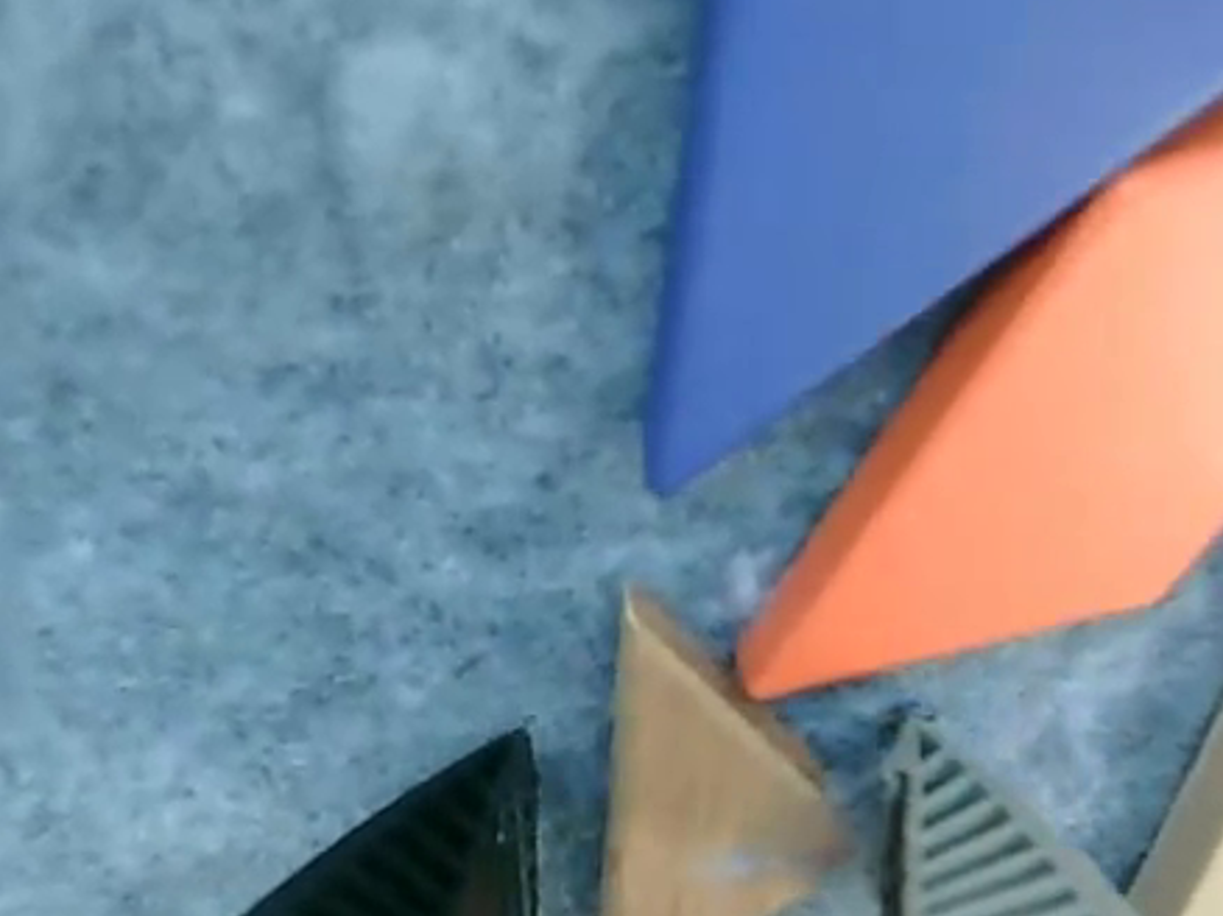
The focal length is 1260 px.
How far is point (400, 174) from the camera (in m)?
0.089
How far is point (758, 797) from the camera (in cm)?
11.4
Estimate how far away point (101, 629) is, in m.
0.109
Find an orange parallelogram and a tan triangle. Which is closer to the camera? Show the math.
Orange parallelogram: at (1146, 364), depth ~ 8.9 cm
Tan triangle: at (724, 819), depth ~ 11.5 cm
Compare the depths: 8.9 < 11.5
Closer to the camera: orange parallelogram
